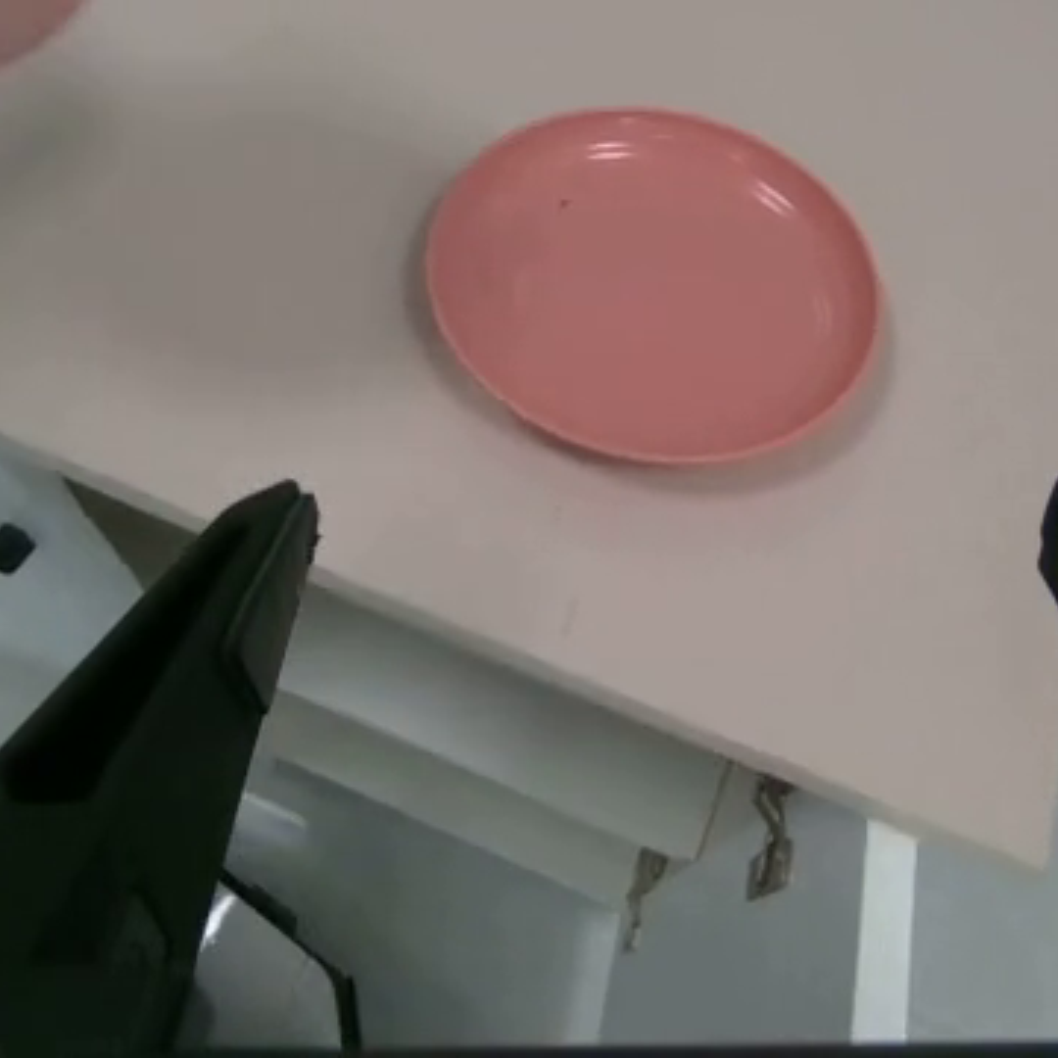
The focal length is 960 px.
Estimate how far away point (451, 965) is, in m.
0.955
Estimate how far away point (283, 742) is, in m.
0.914
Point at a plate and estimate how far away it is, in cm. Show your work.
Position in the image: (650, 280)
Opposite edges: (427, 288), (880, 288)
Size in the image = 880 − 427 = 453 px
Actual size ≈ 16.6 cm
Distance from the camera = focal length × actual size ÷ size in the image = 960 × 16.6 ÷ 453 = 35.2 cm
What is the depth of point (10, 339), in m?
0.332
